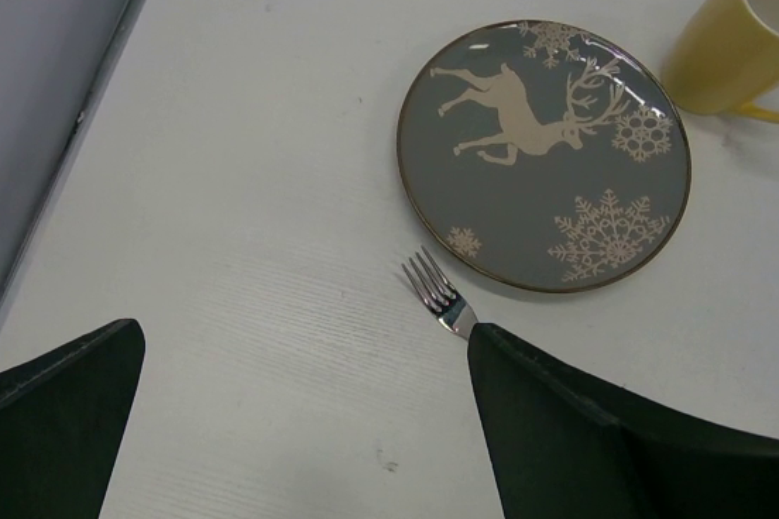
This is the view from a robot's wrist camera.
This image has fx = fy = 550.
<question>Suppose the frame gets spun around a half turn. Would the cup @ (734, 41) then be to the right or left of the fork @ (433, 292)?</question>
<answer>left</answer>
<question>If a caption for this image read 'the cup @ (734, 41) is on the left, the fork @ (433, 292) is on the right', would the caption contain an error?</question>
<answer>yes</answer>
